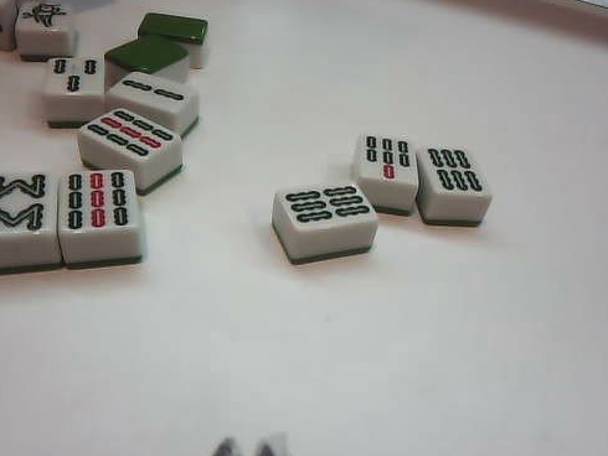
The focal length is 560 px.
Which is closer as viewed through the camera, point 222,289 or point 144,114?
point 222,289

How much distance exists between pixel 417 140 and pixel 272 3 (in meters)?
0.245

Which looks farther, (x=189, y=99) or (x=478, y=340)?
(x=189, y=99)

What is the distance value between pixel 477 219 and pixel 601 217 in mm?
84

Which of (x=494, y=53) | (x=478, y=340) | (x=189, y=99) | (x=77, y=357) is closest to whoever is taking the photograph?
(x=77, y=357)

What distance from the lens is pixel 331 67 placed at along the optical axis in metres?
0.452

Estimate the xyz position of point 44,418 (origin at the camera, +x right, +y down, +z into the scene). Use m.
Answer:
(-0.094, 0.069, 0.202)

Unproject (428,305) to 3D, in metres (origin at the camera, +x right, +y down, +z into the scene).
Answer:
(0.059, 0.037, 0.267)

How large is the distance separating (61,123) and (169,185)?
0.286 feet

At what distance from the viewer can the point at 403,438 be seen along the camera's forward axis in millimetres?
213

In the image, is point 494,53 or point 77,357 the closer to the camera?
point 77,357

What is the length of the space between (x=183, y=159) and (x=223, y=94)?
0.085 m

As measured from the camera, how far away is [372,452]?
207 millimetres

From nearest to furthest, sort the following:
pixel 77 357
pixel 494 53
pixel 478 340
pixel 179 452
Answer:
pixel 179 452, pixel 77 357, pixel 478 340, pixel 494 53

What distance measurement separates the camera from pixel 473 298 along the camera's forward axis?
10.79 inches

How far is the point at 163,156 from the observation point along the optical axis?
308 mm

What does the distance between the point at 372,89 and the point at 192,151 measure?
159 mm

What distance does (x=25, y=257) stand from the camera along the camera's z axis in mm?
249

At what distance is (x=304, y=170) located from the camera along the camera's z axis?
341 mm

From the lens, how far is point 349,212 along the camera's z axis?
0.279 meters

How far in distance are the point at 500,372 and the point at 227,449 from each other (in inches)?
4.74

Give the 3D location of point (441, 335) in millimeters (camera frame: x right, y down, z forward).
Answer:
(62, 49, 254)

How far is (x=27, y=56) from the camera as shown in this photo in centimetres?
40.0
